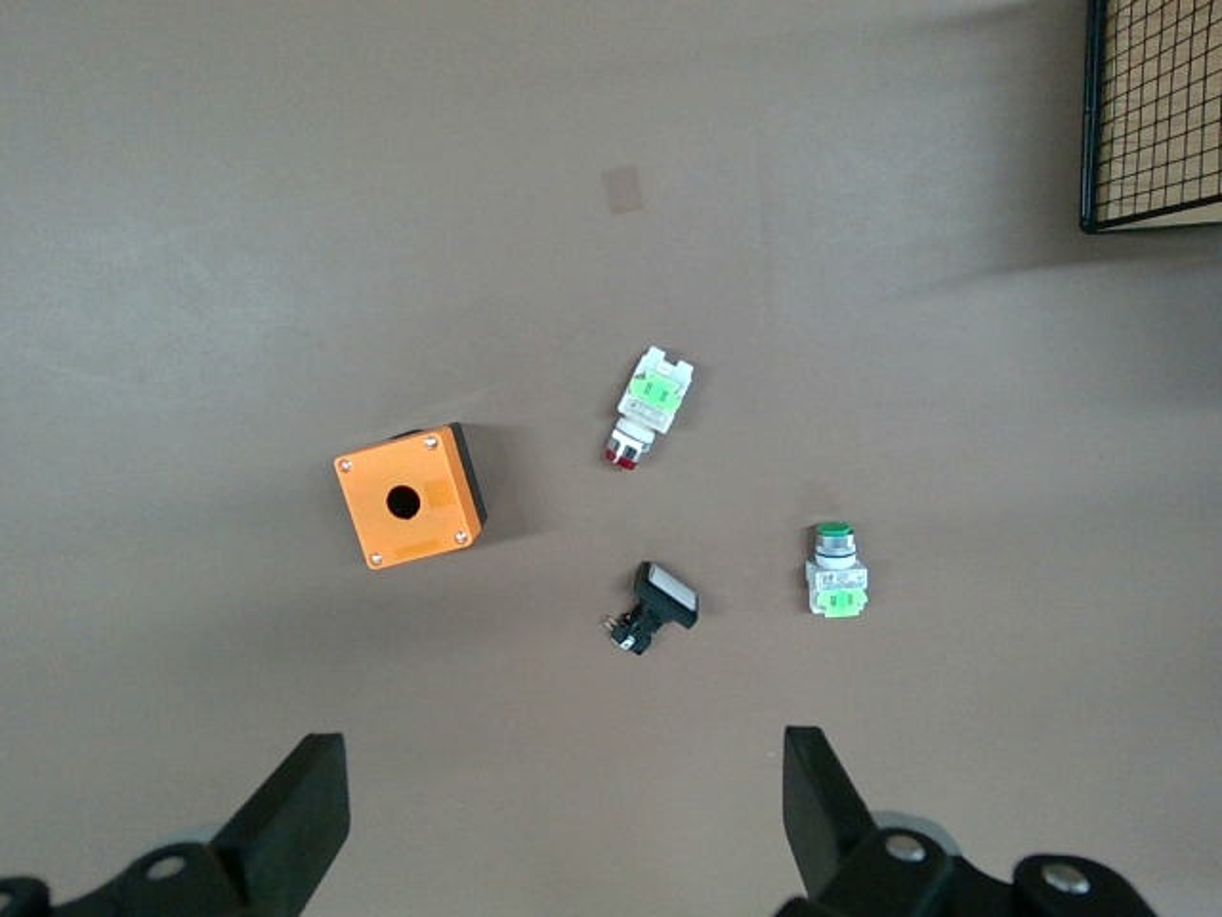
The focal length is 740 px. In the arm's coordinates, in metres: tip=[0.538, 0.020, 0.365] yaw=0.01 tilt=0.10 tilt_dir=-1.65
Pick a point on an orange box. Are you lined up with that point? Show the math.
Orange box: pixel (409, 488)
Spot straight below the gripper: (606, 458)
Gap right in the picture ≈ -0.125 m
Gap up in the picture ≈ -0.006 m
Picture right, in the arm's axes = (cos(yaw), sin(yaw)) = (cos(0.01), sin(0.01)) = (1.000, 0.010)
Picture up, in the arm's axes = (-sin(yaw), cos(yaw)) = (-0.010, 1.000)
Move = gap right × picture right + gap up × picture up = -0.125 × (1.000, 0.010) + (-0.006) × (-0.010, 1.000) = (-0.125, -0.007) m
New position = tip + move = (0.538, 0.020) + (-0.125, -0.007) = (0.413, 0.013) m
Distance to move = √((-0.125)² + (-0.007)²) = 0.125 m
Lined up (within 0.02 m)? 0.125 ≥ 0.02, so no
